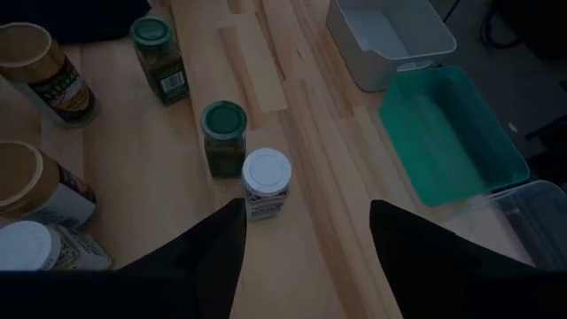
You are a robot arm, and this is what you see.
- Which side of the lid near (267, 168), right or left in the camera view, faces away from the white-topped spice jar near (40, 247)?
- Right.
- If you pan a magnifier upward starting at the photo's bottom edge, which of the lid or the white-topped spice jar does it pass over first?
- The white-topped spice jar.
- If this picture were projected onto a translucent screen, which side would the white-topped spice jar be on for someone watching from behind it: left or right?
- Right.
- If this photo were turned upside down, which would then appear lower in it: the lid or the white-topped spice jar?
- The lid.
